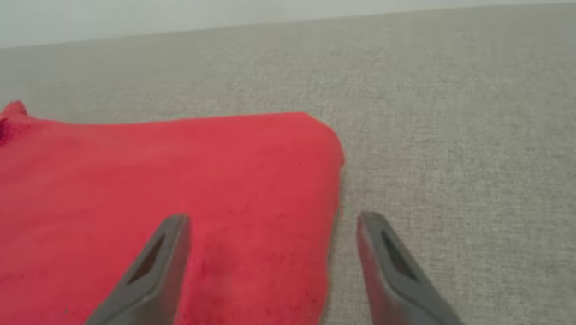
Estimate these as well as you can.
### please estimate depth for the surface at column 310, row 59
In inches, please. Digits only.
11.2

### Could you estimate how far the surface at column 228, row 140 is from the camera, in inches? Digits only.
6.8

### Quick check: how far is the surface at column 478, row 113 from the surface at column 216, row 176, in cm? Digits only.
13.1

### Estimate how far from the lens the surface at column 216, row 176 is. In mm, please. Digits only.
158

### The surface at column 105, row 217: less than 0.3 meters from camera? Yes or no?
yes

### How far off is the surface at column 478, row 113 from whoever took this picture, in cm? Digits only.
20.5

